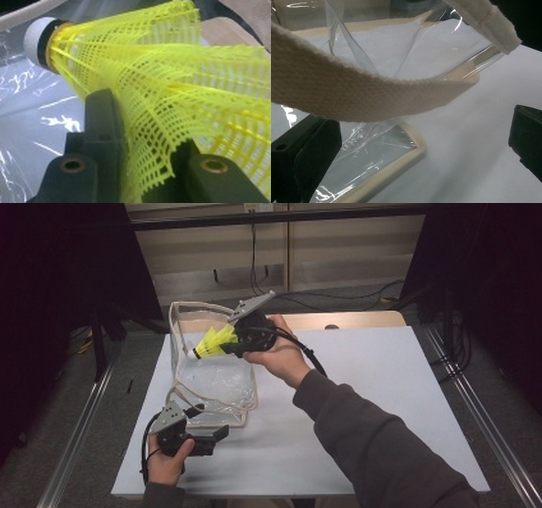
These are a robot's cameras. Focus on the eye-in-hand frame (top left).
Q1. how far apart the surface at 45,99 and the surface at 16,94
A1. 37mm

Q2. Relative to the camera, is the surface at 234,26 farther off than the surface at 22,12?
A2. yes

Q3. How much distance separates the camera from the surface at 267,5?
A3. 237mm

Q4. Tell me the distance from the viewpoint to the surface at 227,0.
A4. 271mm

